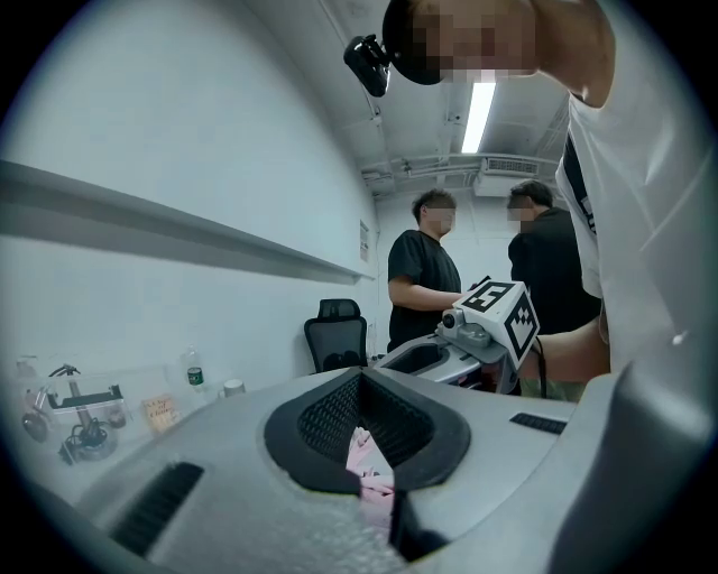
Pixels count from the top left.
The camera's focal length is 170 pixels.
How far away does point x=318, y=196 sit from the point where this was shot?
Roughly 1.283 m.
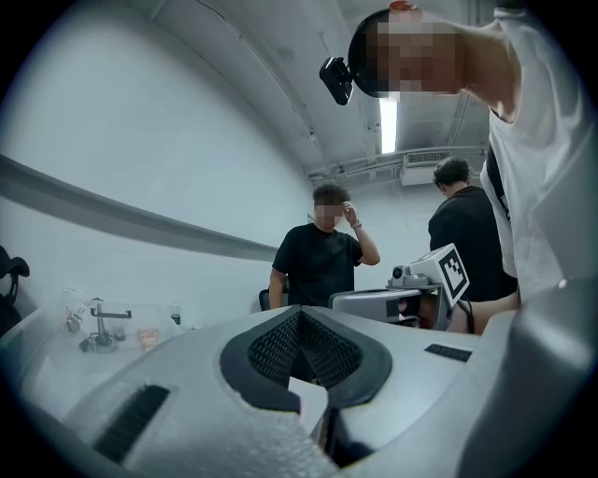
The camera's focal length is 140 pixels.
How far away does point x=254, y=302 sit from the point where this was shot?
Roughly 1.405 m.
